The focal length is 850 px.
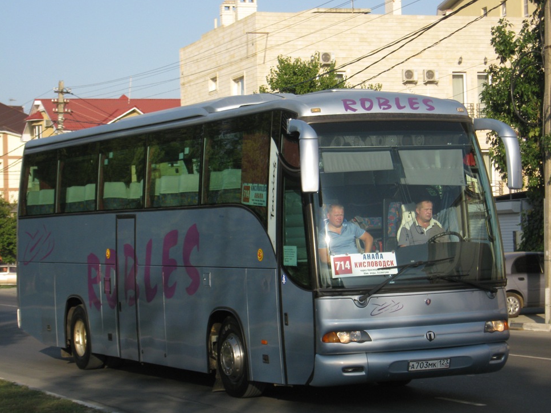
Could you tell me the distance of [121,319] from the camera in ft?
40.6

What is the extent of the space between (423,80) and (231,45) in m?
9.83

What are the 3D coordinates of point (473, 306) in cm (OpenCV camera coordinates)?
(200, 101, 859)

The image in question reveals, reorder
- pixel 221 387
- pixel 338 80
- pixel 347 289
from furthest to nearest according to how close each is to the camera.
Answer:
pixel 338 80 → pixel 221 387 → pixel 347 289

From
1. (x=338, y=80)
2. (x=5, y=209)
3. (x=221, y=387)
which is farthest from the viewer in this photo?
(x=5, y=209)

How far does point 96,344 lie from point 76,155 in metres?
3.05

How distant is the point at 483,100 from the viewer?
19625 millimetres

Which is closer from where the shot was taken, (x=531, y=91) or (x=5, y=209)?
(x=531, y=91)

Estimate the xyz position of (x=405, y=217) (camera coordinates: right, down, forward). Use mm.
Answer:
(1291, 113, 8425)

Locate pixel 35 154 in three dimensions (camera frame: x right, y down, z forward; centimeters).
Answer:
(-427, -93, 1520)

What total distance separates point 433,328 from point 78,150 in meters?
7.47

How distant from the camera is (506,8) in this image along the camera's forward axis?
5766 centimetres

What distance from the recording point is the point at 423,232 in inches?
332

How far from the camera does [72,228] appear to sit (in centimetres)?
1360

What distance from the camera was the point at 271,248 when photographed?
9002 mm

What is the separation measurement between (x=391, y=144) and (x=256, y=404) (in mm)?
3252

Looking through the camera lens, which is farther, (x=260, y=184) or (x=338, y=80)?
(x=338, y=80)

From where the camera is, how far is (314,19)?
4183 cm

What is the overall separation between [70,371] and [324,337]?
6.68m

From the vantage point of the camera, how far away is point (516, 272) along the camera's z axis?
817 inches

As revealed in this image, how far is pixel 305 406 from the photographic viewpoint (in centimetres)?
931

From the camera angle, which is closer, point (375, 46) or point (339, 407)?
point (339, 407)

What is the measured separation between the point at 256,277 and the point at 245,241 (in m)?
0.46
